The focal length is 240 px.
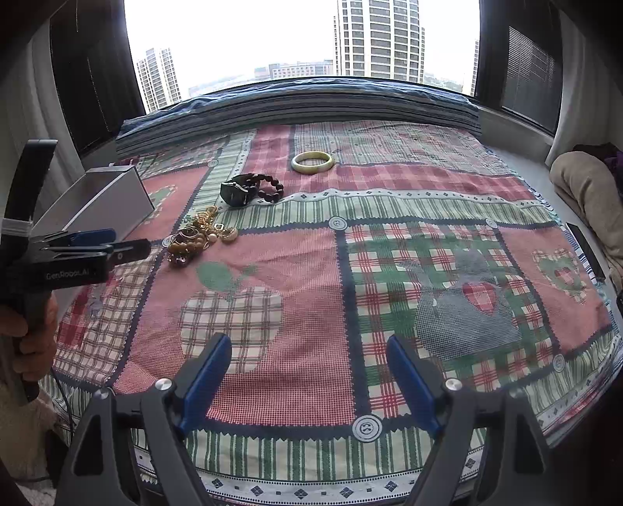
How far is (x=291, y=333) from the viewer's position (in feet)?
0.70

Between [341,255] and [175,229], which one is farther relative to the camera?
[175,229]

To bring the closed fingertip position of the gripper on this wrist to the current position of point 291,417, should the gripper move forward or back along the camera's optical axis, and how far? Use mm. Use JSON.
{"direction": "forward", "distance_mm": 35}

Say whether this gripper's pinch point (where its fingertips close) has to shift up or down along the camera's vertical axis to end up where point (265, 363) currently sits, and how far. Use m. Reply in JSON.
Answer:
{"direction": "down", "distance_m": 0.045}

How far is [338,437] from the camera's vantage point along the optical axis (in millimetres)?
149

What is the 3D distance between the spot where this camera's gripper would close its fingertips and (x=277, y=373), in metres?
0.08

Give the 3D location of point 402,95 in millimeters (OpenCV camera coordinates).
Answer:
(266, -487, 503)

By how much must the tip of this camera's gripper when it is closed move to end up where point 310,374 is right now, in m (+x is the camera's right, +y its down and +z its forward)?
(0.001, 0.052, 0.059)

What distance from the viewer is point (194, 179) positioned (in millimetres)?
429

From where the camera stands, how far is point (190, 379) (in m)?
0.07

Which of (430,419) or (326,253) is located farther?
(326,253)

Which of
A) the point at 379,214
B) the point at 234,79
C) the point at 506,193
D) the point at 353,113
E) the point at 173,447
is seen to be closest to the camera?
the point at 173,447

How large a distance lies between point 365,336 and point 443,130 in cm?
64.3

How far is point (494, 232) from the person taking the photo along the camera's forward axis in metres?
0.28

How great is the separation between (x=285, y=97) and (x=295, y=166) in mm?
308

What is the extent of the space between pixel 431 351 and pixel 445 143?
552mm

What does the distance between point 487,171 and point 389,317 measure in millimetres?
462

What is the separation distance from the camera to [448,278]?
0.24 m

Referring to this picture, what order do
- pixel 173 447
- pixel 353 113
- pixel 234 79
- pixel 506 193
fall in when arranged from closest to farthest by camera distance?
pixel 173 447, pixel 506 193, pixel 353 113, pixel 234 79

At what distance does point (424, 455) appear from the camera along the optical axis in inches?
4.96

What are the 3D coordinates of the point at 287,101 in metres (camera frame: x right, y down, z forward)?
(-0.055, -0.455, 0.533)

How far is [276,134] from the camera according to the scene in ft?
1.72

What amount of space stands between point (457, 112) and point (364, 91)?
30.5 centimetres

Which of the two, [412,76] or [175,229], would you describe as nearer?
[175,229]

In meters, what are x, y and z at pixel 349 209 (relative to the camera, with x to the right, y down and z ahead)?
(0.057, -0.082, 0.318)

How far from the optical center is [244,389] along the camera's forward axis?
18.1 cm

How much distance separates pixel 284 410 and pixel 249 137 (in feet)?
1.94
